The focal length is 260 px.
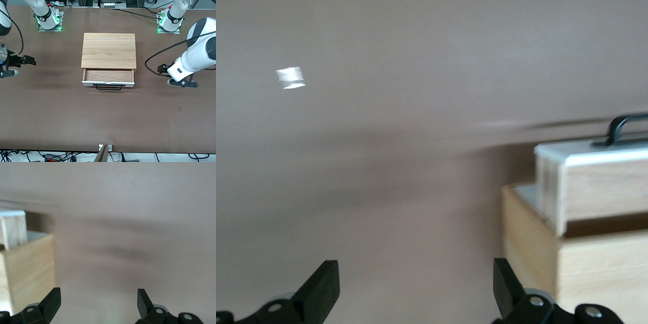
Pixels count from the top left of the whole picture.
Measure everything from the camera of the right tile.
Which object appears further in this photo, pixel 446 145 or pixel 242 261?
pixel 242 261

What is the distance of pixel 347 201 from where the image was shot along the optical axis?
1.529 feet

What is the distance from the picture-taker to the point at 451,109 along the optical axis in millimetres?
433

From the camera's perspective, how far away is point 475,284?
0.534 m

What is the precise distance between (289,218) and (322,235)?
0.066m

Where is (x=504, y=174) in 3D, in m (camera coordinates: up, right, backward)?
(-0.016, 0.126, -0.471)

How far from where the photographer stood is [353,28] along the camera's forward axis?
1.275 feet

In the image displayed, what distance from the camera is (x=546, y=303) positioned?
10.2 centimetres

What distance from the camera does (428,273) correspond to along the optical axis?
0.520 metres

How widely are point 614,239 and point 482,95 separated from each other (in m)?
0.271

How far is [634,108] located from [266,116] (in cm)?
61.8

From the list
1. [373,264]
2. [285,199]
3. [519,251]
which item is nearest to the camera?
[519,251]

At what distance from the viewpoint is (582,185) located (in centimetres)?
31.2

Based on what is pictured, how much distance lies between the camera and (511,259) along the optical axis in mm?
468

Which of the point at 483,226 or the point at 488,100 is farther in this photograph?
the point at 483,226

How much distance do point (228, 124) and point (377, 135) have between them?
0.774ft

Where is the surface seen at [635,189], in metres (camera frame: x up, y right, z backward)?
(-0.030, 0.246, -0.316)
